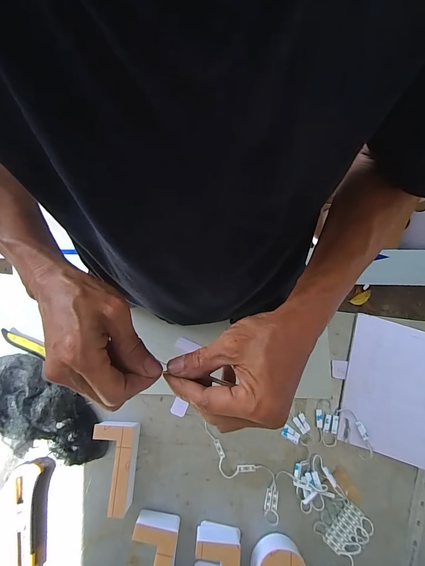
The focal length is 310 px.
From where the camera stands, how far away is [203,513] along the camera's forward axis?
0.44m

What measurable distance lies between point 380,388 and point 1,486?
22.65 inches

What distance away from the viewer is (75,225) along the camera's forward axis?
0.33m

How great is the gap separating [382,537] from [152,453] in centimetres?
34.1

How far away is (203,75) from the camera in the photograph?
167 mm

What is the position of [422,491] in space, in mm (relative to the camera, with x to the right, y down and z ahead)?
(303, 303, 446)

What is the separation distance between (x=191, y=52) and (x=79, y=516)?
0.58 meters

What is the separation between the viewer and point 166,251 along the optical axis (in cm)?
29.1

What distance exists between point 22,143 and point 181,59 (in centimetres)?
16.0

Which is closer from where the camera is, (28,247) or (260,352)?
(260,352)

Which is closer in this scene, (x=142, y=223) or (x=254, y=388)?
(x=254, y=388)

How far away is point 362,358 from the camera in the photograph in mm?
489

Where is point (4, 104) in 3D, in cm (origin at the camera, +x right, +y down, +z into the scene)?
(-14.6, -12.6, 21.7)

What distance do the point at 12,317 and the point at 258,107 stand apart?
1375mm

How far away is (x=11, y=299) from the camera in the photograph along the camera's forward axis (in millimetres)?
1265

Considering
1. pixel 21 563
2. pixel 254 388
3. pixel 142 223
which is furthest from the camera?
pixel 21 563

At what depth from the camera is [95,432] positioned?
0.43 meters

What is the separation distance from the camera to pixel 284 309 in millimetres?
256

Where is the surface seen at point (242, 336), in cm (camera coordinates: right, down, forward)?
(2.4, 4.2, 24.1)

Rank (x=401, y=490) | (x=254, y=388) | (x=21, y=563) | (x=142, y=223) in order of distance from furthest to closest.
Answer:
1. (x=401, y=490)
2. (x=21, y=563)
3. (x=142, y=223)
4. (x=254, y=388)

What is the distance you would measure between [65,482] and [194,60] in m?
0.54

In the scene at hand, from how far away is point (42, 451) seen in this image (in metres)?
0.46

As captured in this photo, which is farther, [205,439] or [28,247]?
[205,439]
